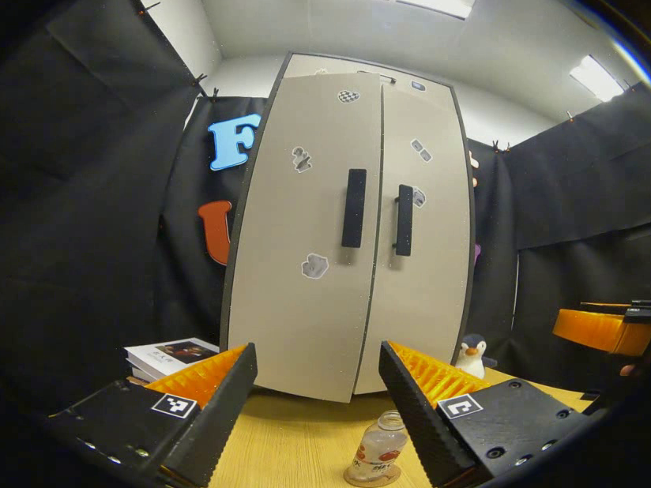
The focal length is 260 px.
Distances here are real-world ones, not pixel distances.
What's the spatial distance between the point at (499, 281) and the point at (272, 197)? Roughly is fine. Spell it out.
forty-six inches
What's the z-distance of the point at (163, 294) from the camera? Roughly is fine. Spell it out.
thirty-three inches
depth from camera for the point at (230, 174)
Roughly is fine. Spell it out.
thirty-eight inches
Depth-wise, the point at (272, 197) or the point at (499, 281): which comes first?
the point at (272, 197)
